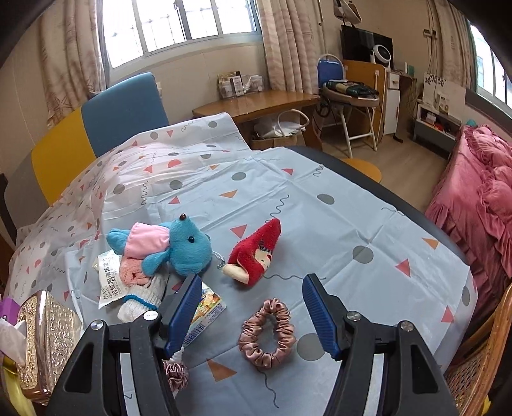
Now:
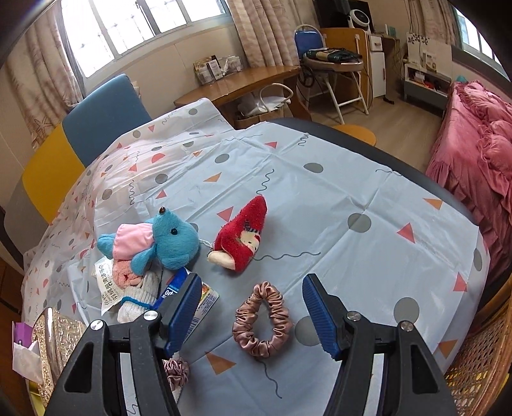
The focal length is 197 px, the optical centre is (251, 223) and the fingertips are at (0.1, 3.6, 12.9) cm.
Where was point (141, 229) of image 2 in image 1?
[157, 231]
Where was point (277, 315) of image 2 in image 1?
[283, 329]
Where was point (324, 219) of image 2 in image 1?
[332, 248]
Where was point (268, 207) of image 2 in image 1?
[282, 230]
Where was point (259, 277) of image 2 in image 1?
[267, 293]
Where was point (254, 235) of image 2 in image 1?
[266, 254]
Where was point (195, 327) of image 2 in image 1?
[199, 333]
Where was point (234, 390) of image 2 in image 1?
[233, 397]
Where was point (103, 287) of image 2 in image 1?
[105, 281]
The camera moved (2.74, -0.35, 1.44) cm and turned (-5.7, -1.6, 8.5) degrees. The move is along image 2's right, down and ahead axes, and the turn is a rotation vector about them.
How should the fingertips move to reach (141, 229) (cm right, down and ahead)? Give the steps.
Match in image 1: (157, 231)
Lens distortion: too large to triangulate
Depth by eye: about 22.5 cm
Right of the camera: about -14.1 cm
Down from the camera: about 0.8 cm
From the fingertips = (right, down, depth) - fingertips = (-14.1, 0.8, 22.5) - (0.1, 3.6, 12.9) = (-14.2, -2.8, 9.6) cm
Would the fingertips close on that exact spot? no
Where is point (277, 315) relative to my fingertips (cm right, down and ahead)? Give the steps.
Match in image 1: (283, 329)
Lens distortion: too large to triangulate
Depth by eye: about 17.0 cm
Right of the camera: about 2.4 cm
Down from the camera: about 8.6 cm
From the fingertips = (right, down, depth) - fingertips = (2.4, 8.6, 17.0) - (0.1, 3.6, 12.9) = (2.3, 5.0, 4.1) cm
Would the fingertips close on that exact spot? no
